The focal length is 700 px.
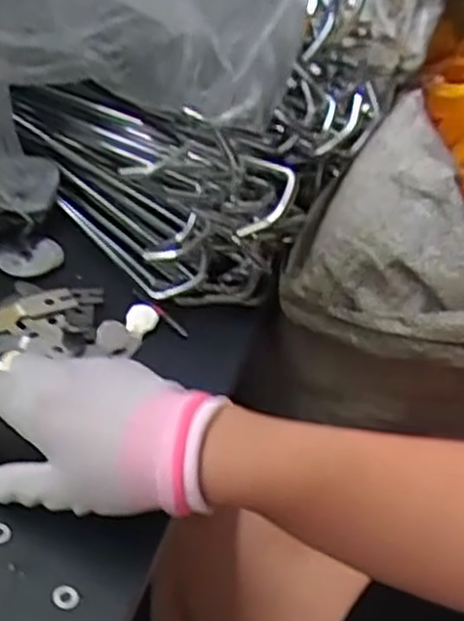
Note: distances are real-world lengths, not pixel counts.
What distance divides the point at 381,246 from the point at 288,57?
0.568 feet

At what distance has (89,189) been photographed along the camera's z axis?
0.626 meters

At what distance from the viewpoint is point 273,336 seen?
0.560m

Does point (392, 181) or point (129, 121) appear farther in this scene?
point (129, 121)

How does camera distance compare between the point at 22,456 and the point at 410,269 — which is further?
the point at 410,269

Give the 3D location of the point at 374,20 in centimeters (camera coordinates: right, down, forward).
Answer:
(11.0, -22.9, 68.7)

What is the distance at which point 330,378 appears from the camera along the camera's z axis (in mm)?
534

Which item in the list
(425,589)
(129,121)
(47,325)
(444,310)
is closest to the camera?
(425,589)

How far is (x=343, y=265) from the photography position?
18.91 inches

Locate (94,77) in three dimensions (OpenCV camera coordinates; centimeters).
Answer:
(-11.0, -17.2, 57.9)

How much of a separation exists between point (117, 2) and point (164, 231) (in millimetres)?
154

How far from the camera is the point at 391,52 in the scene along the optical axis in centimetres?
70.4

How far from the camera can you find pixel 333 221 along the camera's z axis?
0.503 metres

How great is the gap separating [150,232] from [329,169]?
0.564 ft

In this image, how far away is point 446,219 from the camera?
45.2 cm

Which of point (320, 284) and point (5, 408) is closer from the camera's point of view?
point (5, 408)

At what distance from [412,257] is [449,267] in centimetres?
2.2

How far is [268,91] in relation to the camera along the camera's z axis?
58.2cm

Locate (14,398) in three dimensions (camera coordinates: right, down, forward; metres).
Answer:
(-0.114, 0.045, 0.352)

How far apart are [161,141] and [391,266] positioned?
0.226 m

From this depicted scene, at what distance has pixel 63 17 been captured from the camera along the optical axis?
53.3 centimetres

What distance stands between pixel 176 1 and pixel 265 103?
9.4cm

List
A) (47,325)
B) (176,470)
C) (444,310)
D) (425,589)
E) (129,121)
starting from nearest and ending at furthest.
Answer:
1. (176,470)
2. (425,589)
3. (444,310)
4. (47,325)
5. (129,121)
